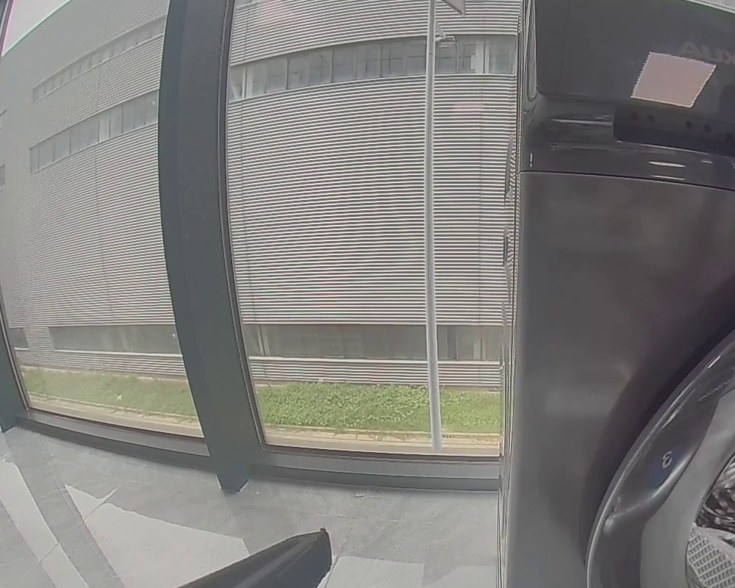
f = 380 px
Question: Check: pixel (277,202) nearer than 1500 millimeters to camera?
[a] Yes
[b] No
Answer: [a] Yes

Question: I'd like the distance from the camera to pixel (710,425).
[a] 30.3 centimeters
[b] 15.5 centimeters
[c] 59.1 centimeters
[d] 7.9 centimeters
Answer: [b] 15.5 centimeters

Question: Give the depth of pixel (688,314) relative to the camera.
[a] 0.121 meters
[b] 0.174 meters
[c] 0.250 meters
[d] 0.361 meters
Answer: [b] 0.174 meters

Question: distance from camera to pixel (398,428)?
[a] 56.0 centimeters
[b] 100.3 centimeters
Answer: [b] 100.3 centimeters

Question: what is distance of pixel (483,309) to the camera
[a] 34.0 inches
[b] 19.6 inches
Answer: [a] 34.0 inches

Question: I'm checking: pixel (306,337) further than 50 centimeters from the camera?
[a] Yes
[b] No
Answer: [a] Yes

